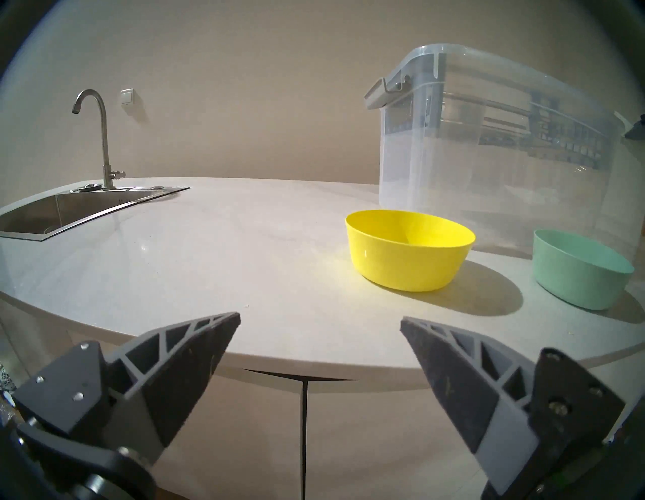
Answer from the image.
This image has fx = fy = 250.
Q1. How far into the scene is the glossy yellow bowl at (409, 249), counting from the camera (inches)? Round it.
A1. Its depth is about 7 inches.

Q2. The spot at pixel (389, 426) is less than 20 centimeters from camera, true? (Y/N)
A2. Y.

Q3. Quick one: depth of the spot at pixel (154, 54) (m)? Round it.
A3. It's 0.95 meters away.

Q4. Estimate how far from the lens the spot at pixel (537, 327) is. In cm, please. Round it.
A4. The spot at pixel (537, 327) sits about 16 centimeters away.

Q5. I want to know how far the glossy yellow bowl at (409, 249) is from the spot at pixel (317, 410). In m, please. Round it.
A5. Best guess: 0.12 meters.

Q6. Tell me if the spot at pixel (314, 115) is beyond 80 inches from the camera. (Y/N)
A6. N.

